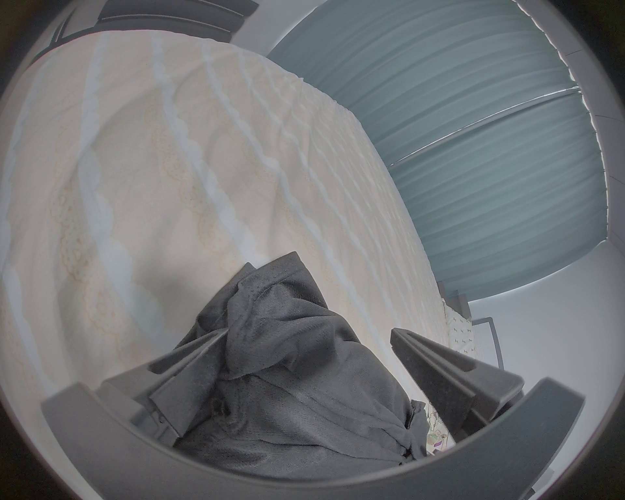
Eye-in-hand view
Between the spot at [455, 240] and the spot at [451, 185], the one more in the foreground is the spot at [451, 185].
In camera coordinates, the spot at [368, 207] has a depth of 0.358 metres.
The distance between the lens and the spot at [446, 274] is 1.456 metres.
Between the spot at [248, 156] and the spot at [314, 114], the lens is nearest to the spot at [248, 156].
Relative to the camera, the spot at [241, 223] sits at a depth of 0.121 metres.
